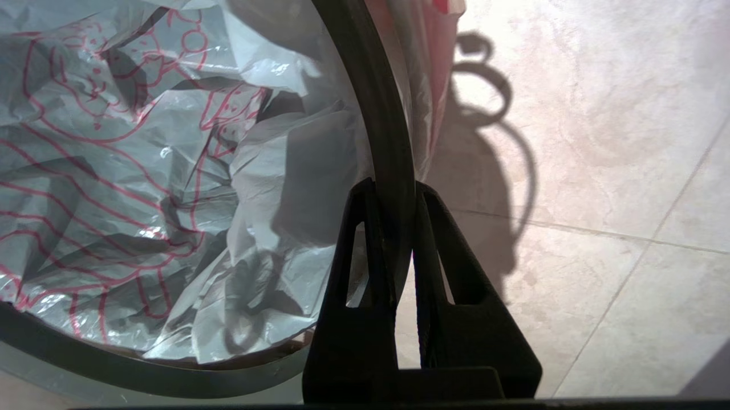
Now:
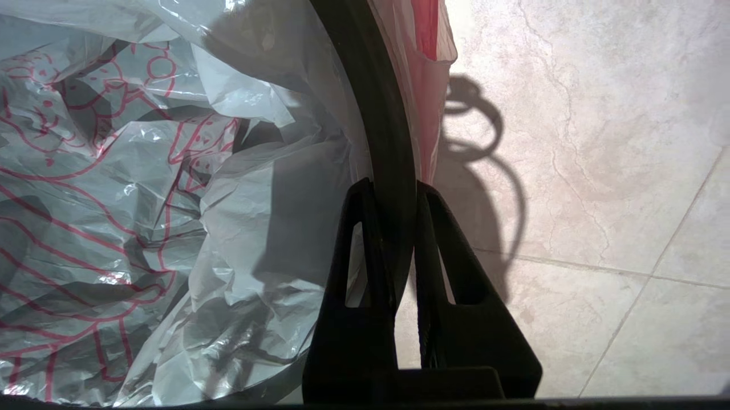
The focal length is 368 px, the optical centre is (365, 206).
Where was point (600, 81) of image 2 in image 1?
[609, 45]
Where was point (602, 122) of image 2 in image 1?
[609, 87]
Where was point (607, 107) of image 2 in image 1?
[615, 72]
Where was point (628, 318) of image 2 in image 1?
[628, 281]
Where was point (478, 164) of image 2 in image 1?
[486, 129]
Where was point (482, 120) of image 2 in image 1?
[490, 86]
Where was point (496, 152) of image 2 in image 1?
[504, 118]
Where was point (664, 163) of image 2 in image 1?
[669, 128]
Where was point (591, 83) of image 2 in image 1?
[599, 48]
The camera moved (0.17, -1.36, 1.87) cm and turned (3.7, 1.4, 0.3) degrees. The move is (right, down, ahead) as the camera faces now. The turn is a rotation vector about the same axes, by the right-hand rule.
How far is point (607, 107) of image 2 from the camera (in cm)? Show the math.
In image 1: (615, 72)
Lens distortion: small
With the camera's turn undone = (615, 72) rotated by (-3.7, -1.4, -0.3) degrees = (596, 99)
Shift in x = 596 - 607 = -11 px
Pixels from centre = 596 - 365 = 231 px
Depth = (focal length * move right - pixels from centre * move ahead) / shift = (368 * 0.17 - 231 * 1.87) / (-11) = (62.56 - 431.97) / (-11) = -369.41 / (-11) = 33.6 cm
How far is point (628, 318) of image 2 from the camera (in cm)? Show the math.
In image 1: (628, 281)
Lens distortion: small
With the camera's turn undone = (628, 281) rotated by (-3.7, -1.4, -0.3) degrees = (619, 303)
Shift in y = 303 - 318 = -15 px
Pixels from centre = 303 - 206 = 97 px
Depth = (focal length * move down - pixels from centre * move ahead) / shift = (368 * (-1.36) - 97 * 1.87) / (-15) = (-500.48 - 181.39) / (-15) = -681.87 / (-15) = 45.5 cm
